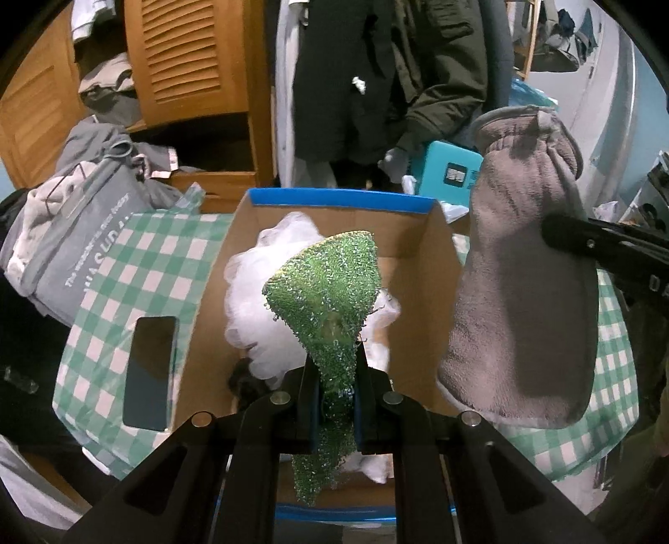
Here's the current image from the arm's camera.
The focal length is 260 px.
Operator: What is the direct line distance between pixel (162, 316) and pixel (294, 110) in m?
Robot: Approx. 0.511 metres
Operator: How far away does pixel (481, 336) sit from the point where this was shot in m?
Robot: Approx. 0.133 metres
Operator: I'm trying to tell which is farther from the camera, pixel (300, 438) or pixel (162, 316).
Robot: Pixel (162, 316)
